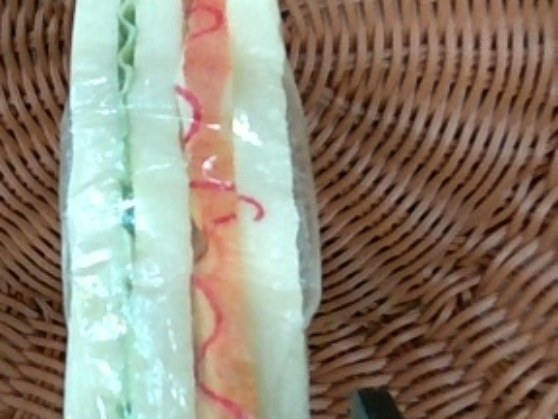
### Tell me how far into the scene pixel x=421, y=59 sits, measured from the camera.
22.1 cm

### Camera-to-sandwich near x=185, y=227 range?
15.2 cm

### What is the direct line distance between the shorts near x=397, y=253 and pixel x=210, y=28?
shorts not found

